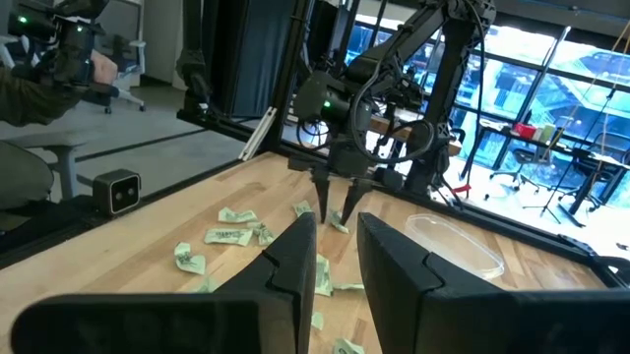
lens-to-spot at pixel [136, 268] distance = 33.4cm
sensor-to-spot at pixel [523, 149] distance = 351.7cm
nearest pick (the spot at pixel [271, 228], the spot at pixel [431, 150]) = the spot at pixel [271, 228]
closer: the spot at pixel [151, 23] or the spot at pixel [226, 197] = the spot at pixel [226, 197]
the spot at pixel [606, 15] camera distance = 319.6cm
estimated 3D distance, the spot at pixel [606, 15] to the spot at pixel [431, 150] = 400.1cm
